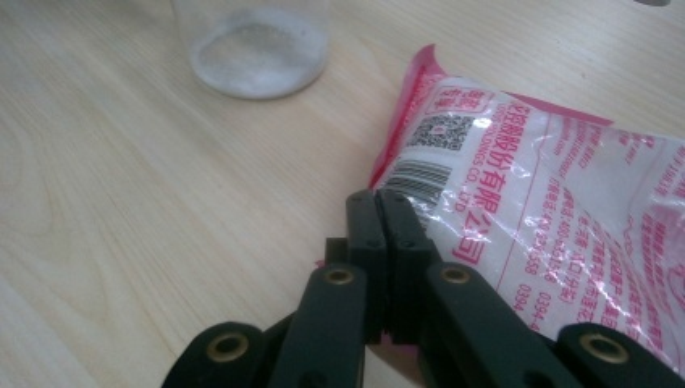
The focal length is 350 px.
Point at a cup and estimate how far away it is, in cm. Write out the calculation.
Pixel: (265, 49)
Edge pixels: (186, 49), (327, 49)
Size in pixels = 327 - 186 = 141 px
Real size ≈ 7.5 cm
Depth = focal length · real size / size in pixels = 350 · 7.5 / 141 = 18.6 cm
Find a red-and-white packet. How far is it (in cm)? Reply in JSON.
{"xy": [543, 189], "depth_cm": 12.1}
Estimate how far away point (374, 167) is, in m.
0.17
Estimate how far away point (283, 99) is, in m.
0.19
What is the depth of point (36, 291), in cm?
12.8
